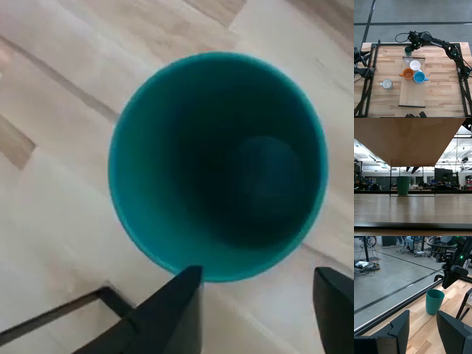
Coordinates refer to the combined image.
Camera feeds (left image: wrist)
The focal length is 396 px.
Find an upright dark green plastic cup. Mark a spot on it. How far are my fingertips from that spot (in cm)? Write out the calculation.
Where the fingertips would meet: pixel (269, 282), depth ≈ 10.9 cm
Upright dark green plastic cup: pixel (217, 163), depth ≈ 23.1 cm
Forward = object depth − fingertip depth = 23.1 − 10.9 = 12.2 cm
Right of the fingertips ≈ -1.9 cm
Down from the fingertips ≈ -4.8 cm
Straight-line distance = √(forward² + right² + down²) = √(12.2² + (-1.9)² + (-4.8)²) = 13.2 cm
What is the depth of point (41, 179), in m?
0.273
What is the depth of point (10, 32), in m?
0.275
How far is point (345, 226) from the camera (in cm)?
22.2
